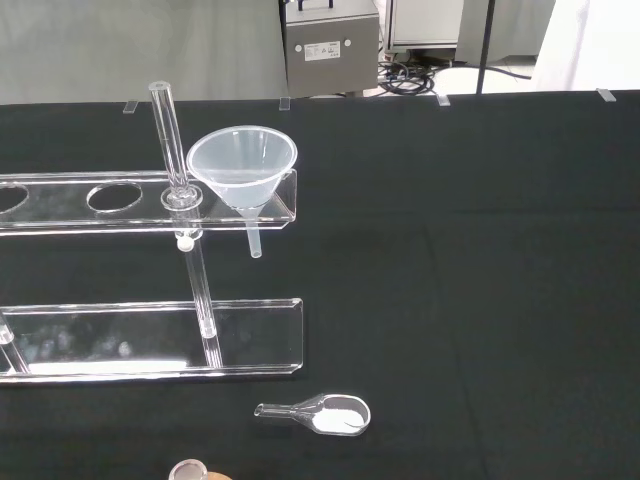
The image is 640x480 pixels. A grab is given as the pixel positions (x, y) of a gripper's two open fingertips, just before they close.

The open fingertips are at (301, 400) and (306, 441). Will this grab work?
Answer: Yes

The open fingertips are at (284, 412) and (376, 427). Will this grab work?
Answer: Yes

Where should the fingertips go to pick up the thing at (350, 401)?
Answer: [[284, 412], [376, 417]]

